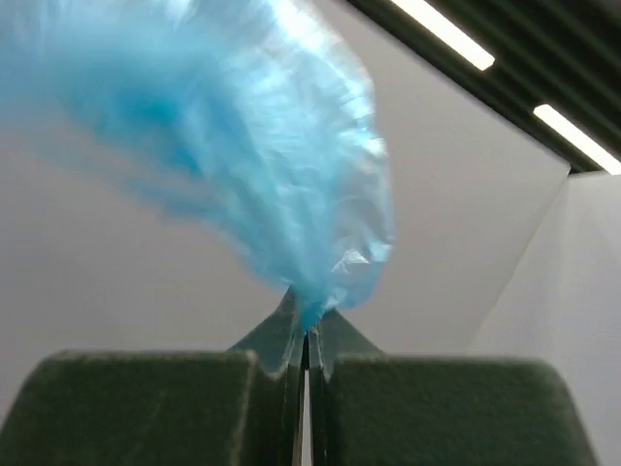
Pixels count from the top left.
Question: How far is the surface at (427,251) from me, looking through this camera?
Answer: About 0.59 m.

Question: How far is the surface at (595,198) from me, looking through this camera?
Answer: About 0.57 m.

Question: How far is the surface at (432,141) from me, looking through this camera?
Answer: About 0.58 m.

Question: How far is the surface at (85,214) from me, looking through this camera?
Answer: About 0.48 m.

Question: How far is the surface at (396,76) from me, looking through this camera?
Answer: About 0.57 m.

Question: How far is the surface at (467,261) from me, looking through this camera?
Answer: About 0.60 m.

